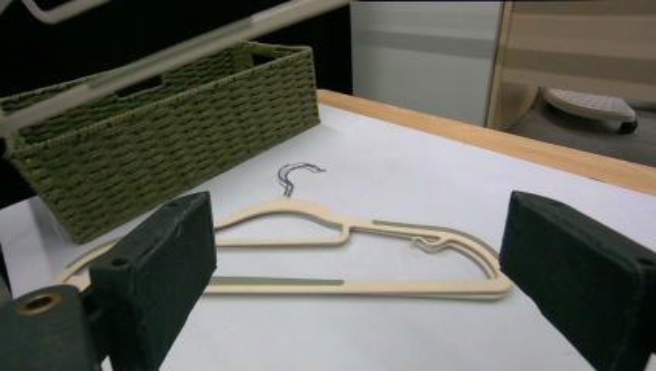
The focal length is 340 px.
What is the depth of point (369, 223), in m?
0.345
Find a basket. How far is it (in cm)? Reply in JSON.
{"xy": [116, 155], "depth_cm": 36.7}
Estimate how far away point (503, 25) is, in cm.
127.2
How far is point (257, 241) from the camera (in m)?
0.344
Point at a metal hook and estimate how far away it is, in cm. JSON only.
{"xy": [302, 166], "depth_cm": 45.9}
